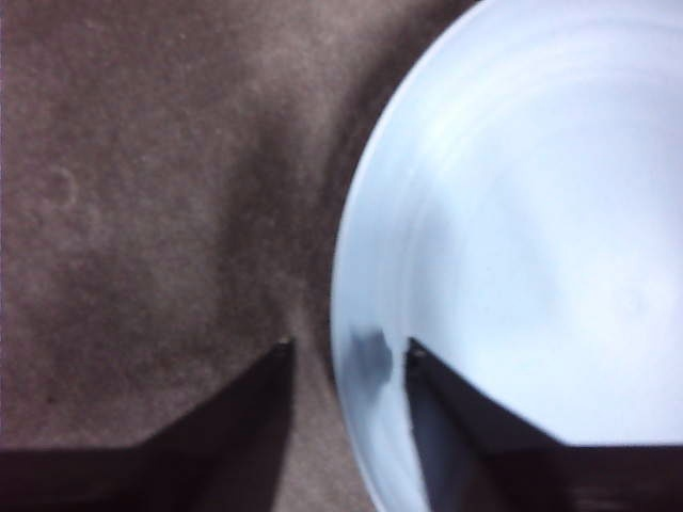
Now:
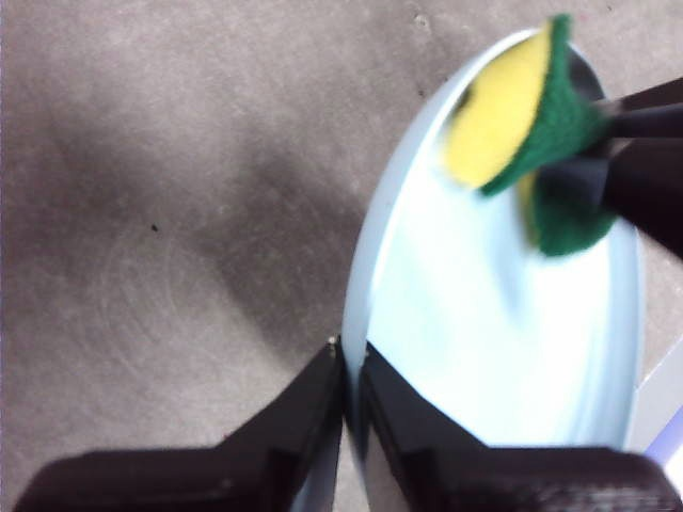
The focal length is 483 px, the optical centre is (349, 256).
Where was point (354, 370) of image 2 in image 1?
on the gripper
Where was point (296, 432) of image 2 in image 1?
on the gripper
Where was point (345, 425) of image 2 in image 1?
on the gripper
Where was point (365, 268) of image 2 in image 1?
moved
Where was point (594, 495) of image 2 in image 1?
on the gripper
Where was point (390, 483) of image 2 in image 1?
on the gripper
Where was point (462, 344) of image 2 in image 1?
out of view
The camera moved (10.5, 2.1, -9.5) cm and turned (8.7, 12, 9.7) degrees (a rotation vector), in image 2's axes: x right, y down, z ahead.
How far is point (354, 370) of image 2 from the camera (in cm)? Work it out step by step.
In image 1: it moves with the camera, so can't triangulate
Depth by eye ≈ 11.3 cm
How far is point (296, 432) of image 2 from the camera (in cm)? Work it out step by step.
In image 1: it moves with the camera, so can't triangulate
Depth by eye ≈ 8.3 cm
